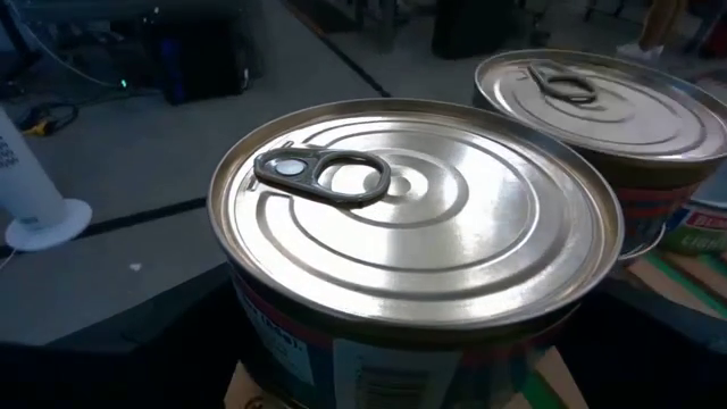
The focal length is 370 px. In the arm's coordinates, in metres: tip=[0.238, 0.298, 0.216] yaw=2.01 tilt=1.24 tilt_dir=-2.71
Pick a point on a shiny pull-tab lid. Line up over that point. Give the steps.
Shiny pull-tab lid: pixel (415, 216)
Where the gripper would land: (400, 272)
Error right in the picture: about 0.000 m
Error up in the picture: about -0.009 m, after correcting for the viewing angle (in raw pixels, the point is above the landing spot)
Picture right, in the arm's axes = (cos(yaw), sin(yaw)) = (cos(2.01), sin(2.01)) = (-0.425, 0.905)
Picture up, in the arm's axes = (-sin(yaw), cos(yaw)) = (-0.905, -0.425)
Move = error right * picture right + error up * picture up = 0.000 * (-0.425, 0.905) + (-0.009) * (-0.905, -0.425) = (0.008, 0.004) m
Goal = tip + move = (0.238, 0.298) + (0.008, 0.004) = (0.246, 0.302) m
Length of the move = sqrt(0.008^2 + 0.004^2) = 0.009 m
Lined up before moving (within 0.02 m)? 0.009 < 0.02, so yes
